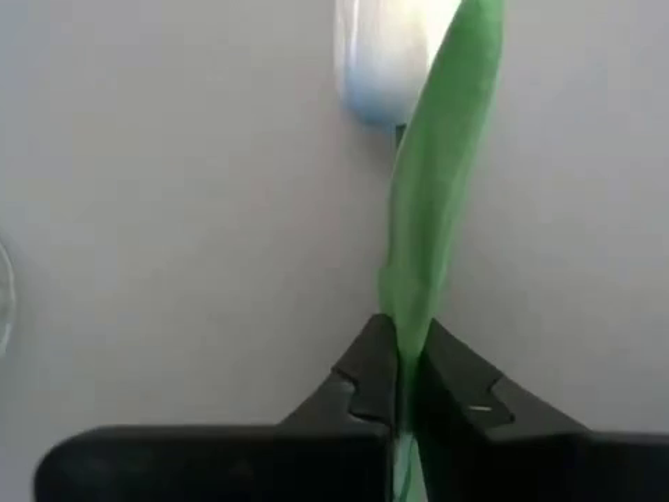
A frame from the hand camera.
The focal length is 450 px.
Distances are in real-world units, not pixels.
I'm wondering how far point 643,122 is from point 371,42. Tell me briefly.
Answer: Going straight from point 371,42 to point 643,122 covers 6.9 cm.
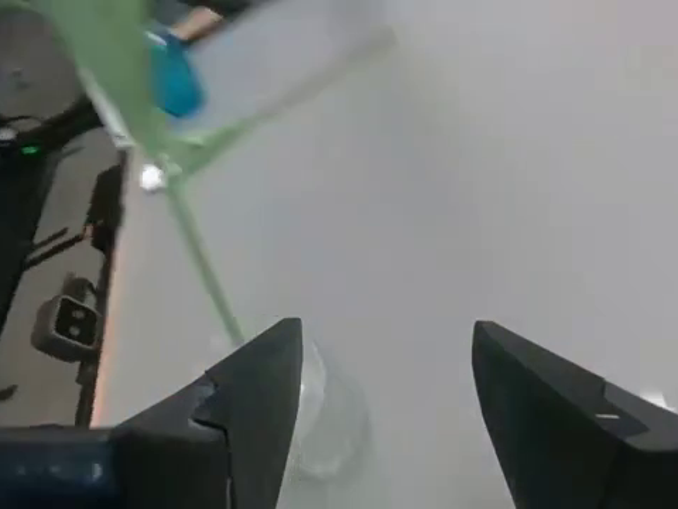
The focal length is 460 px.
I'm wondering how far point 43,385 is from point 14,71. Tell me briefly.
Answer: Going straight from point 14,71 to point 43,385 covers 236.1 cm.
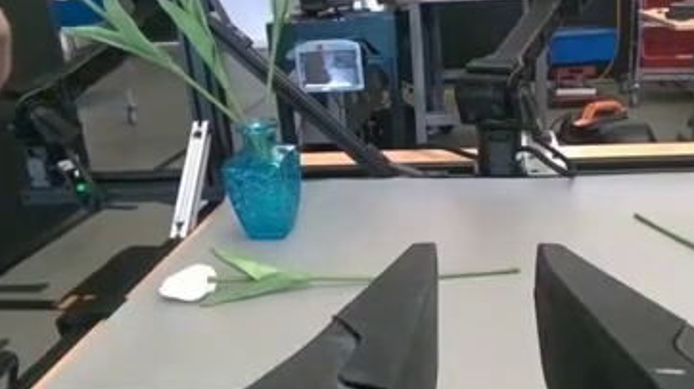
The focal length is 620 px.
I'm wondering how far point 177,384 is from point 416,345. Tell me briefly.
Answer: Going straight from point 416,345 to point 177,384 covers 44.5 cm.
